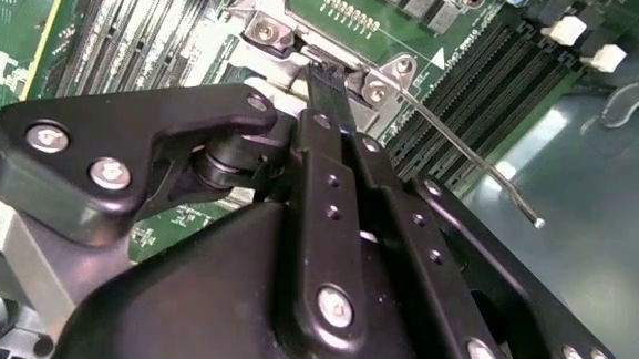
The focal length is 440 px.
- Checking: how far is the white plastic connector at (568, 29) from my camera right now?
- 13.6 centimeters.
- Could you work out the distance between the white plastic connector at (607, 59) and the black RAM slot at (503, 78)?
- 3.2 centimeters.
